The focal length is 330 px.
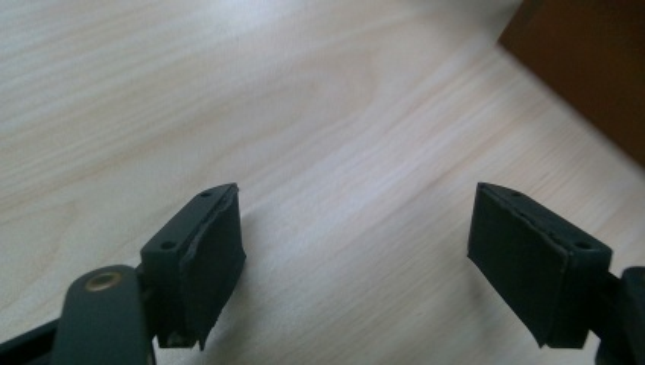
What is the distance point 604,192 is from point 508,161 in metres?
0.04

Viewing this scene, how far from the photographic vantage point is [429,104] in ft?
0.46

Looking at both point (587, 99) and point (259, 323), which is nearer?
point (259, 323)

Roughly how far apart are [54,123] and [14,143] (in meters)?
0.01

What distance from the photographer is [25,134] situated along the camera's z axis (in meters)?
0.12

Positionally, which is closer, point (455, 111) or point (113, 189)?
point (113, 189)

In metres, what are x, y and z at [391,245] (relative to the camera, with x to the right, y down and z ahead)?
(0.024, 0.022, 0.114)

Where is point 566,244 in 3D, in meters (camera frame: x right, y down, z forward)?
(0.045, 0.011, 0.060)

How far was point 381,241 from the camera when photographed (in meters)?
0.12

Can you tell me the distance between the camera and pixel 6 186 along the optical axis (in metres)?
0.12

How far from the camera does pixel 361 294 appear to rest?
0.351ft

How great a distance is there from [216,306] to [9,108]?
125 millimetres

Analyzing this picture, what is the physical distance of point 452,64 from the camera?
148mm

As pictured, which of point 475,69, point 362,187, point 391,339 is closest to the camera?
point 391,339

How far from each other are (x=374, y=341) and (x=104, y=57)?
0.511 ft

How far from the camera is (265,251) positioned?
11.1 cm

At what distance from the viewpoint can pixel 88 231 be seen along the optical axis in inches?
4.36

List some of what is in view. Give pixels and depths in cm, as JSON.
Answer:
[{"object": "box", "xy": [594, 69], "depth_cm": 12.6}]
